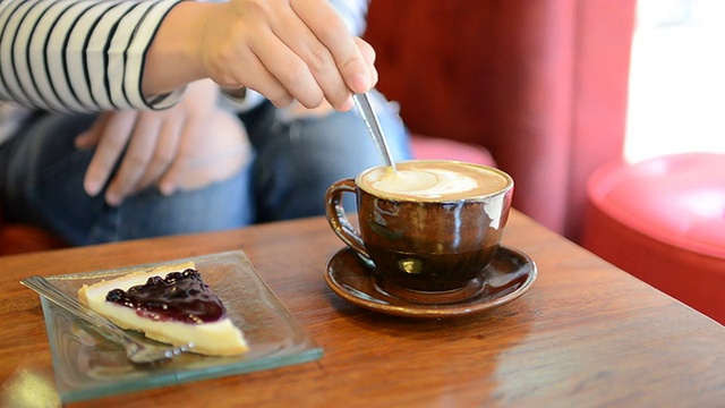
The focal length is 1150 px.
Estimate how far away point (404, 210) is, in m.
0.79
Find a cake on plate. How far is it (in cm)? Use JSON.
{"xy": [169, 309], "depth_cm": 74.3}
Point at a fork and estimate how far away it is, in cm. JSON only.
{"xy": [104, 324], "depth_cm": 76.1}
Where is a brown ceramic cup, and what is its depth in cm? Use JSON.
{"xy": [425, 221], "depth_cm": 78.5}
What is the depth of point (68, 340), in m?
0.74
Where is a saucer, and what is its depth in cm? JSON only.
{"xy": [477, 300], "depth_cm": 80.1}
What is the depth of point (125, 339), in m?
0.74
